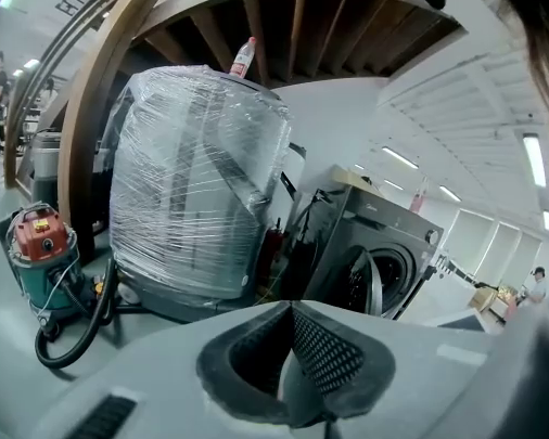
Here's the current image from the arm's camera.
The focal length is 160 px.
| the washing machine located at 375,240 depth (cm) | 58 |
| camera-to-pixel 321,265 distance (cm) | 63 |
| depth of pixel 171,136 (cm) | 45 |
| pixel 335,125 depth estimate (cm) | 170 |
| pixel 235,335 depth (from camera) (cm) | 7 |
